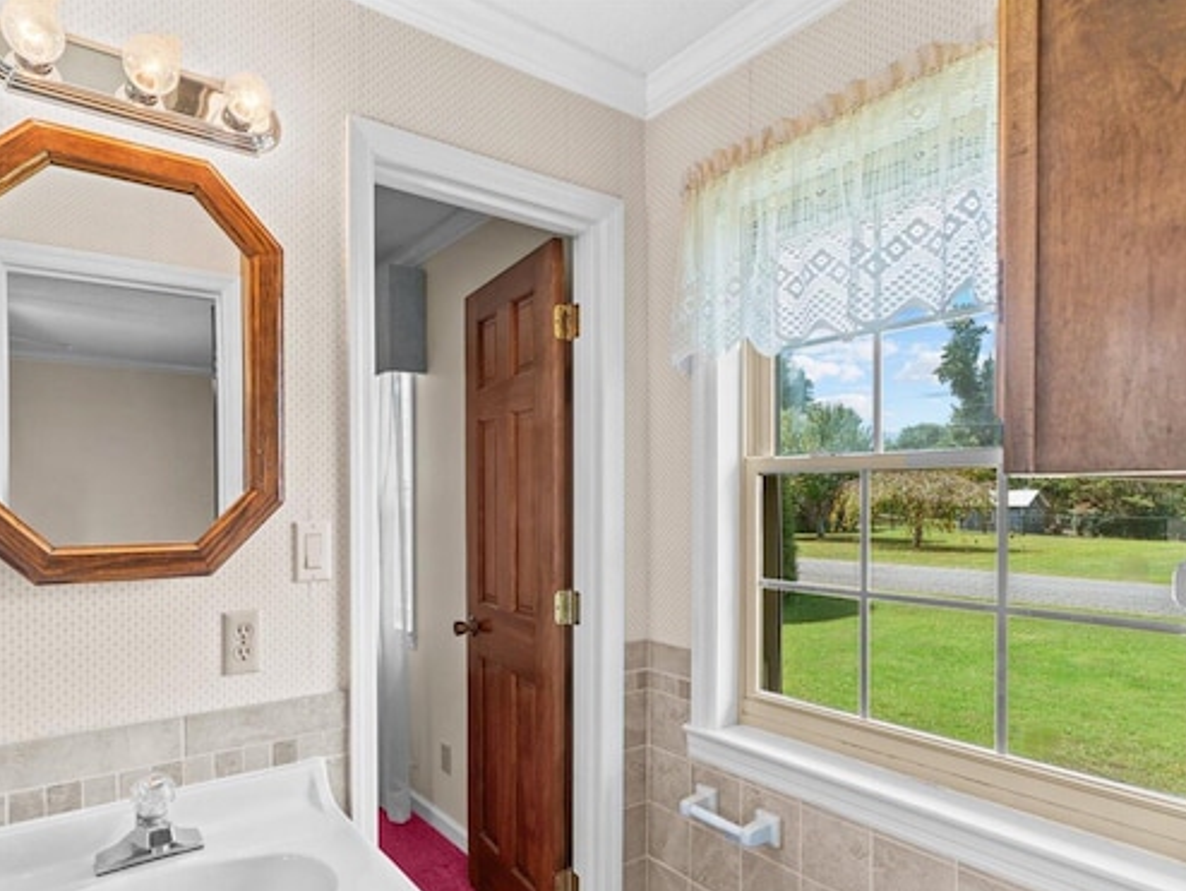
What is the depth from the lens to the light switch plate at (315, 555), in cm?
150.6
